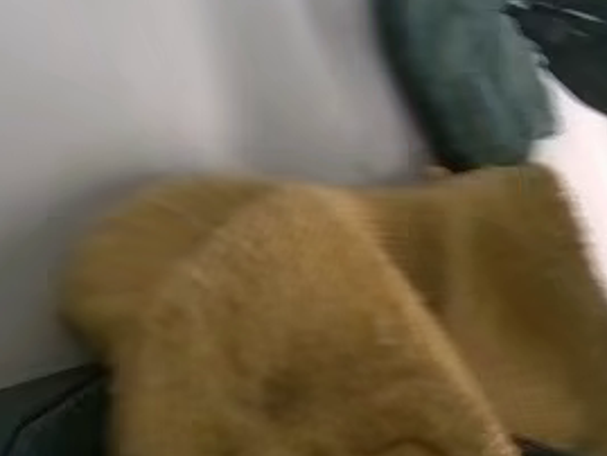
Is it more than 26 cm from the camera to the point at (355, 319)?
No.
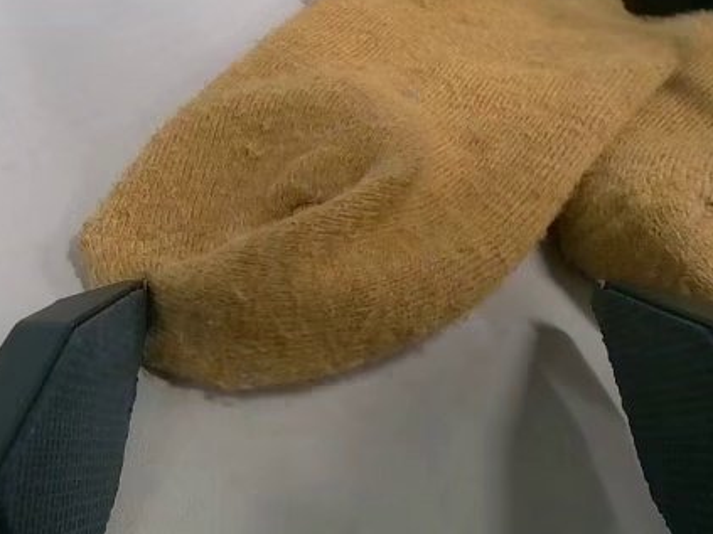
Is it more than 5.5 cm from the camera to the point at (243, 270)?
Yes.
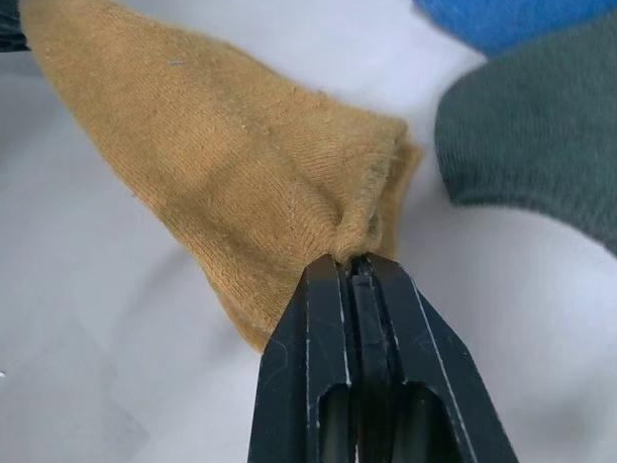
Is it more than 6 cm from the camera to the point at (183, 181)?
Yes.
